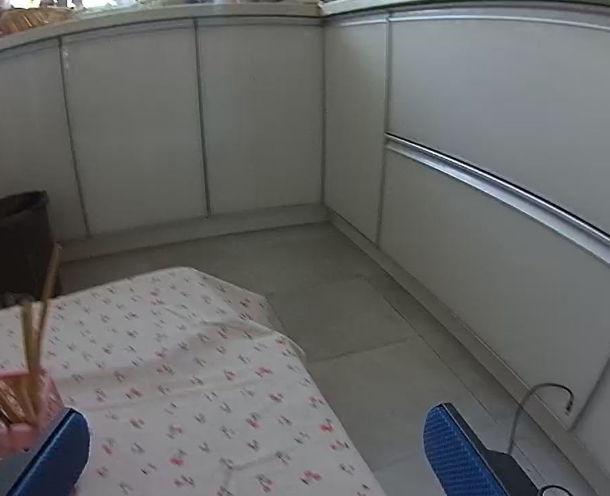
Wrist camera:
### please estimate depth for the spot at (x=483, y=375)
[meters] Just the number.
0.831

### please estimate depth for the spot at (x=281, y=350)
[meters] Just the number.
0.505

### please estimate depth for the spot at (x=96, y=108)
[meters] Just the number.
1.081

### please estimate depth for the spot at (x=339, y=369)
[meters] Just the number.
0.852

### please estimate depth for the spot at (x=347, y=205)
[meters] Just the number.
1.327

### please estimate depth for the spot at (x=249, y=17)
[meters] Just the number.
1.136

